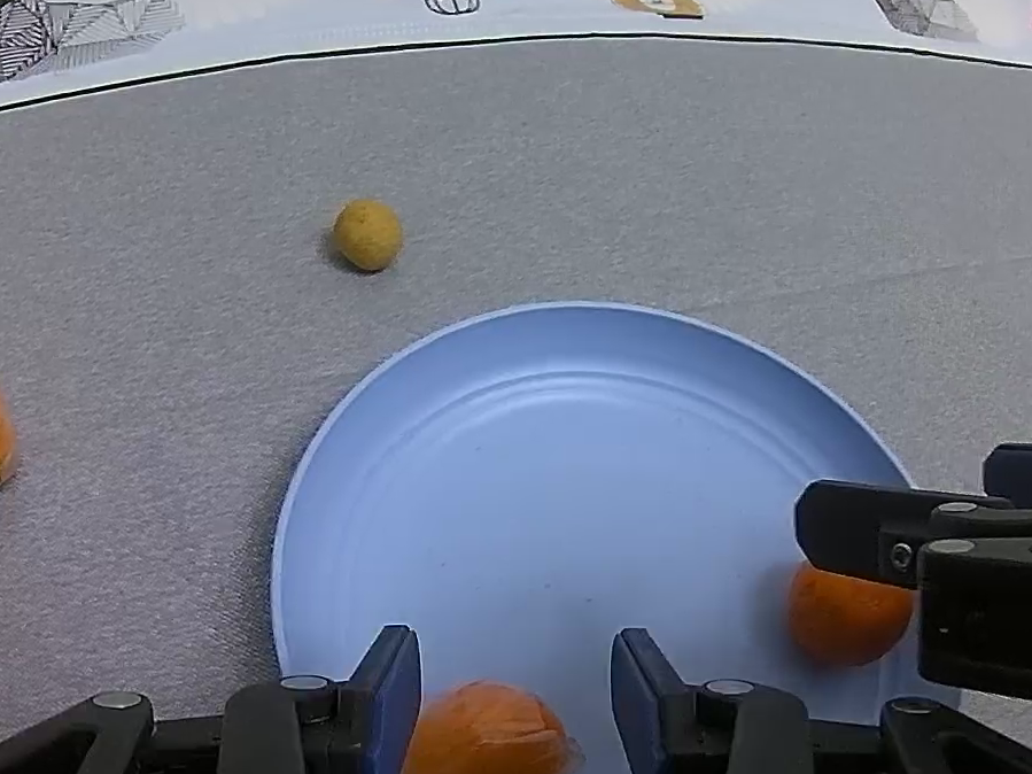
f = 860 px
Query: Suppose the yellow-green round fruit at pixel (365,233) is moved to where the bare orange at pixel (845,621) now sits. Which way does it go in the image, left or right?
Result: right
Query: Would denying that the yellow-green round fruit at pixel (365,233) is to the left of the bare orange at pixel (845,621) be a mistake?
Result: yes
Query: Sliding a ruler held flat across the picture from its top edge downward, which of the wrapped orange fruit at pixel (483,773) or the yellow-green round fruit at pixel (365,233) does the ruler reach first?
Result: the yellow-green round fruit
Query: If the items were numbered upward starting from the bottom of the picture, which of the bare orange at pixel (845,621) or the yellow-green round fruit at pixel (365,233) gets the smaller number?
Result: the bare orange
